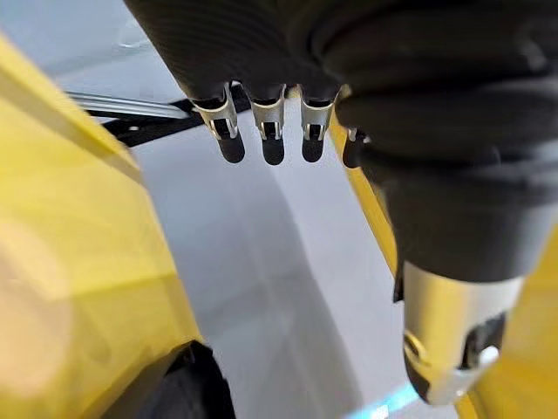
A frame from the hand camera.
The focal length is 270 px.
Ranking the point at column 275, row 113 and the point at column 259, row 81 by depth, the farther comes out as the point at column 275, row 113.
The estimated depth of the point at column 222, row 121 from the camera is 14.4 cm.
The estimated depth of the point at column 473, row 97 from the camera is 4.2 cm.
The point at column 246, row 26 lies at roughly 6.4 cm from the camera.
From the lens, the point at column 429, row 197 is about 5.1 cm away.
The segment joining the point at column 473, row 97 and the point at column 429, row 197 has a length of 1.7 cm.
From where the picture was taken, the point at column 341, row 371 is about 56.2 cm away.
